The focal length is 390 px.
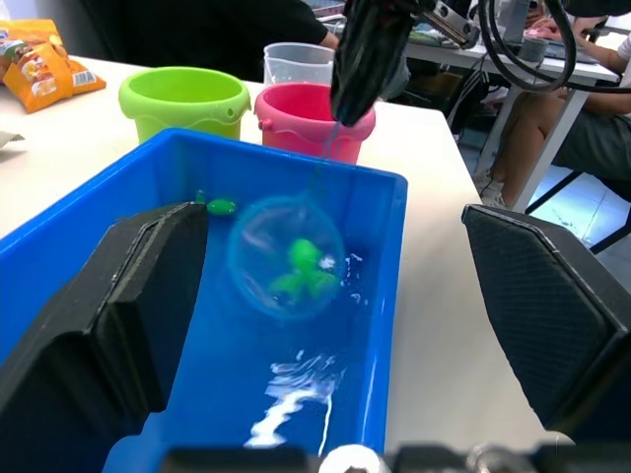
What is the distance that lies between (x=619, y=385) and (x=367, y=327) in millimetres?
131

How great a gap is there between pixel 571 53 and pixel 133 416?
0.360m

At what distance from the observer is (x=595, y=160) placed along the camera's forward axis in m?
1.205

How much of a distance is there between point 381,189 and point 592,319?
22.8 centimetres

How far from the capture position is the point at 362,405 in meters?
0.148

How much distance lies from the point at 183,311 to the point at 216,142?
0.244 meters

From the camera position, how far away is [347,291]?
0.280 metres

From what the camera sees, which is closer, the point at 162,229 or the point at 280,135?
the point at 162,229

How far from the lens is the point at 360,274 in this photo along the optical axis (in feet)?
0.972

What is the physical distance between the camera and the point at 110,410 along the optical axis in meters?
0.063

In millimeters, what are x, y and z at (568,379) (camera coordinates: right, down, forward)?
(42, 24, 63)

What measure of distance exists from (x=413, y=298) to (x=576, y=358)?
0.240 m

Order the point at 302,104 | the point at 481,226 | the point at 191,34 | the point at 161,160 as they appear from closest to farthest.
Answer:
the point at 481,226
the point at 161,160
the point at 302,104
the point at 191,34

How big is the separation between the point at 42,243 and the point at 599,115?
145.0 cm

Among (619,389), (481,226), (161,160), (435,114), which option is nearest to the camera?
(619,389)

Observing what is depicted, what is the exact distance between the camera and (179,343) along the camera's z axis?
0.252ft

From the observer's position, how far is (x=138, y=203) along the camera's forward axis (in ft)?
0.928

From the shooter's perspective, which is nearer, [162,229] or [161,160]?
[162,229]

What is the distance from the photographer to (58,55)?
0.520 m

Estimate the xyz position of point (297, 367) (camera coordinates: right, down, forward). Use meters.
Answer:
(-0.010, 0.077, 0.225)

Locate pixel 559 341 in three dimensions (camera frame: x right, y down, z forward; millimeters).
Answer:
(42, 18, 65)

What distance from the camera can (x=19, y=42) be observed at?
0.492 m

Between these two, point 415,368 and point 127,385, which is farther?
point 415,368
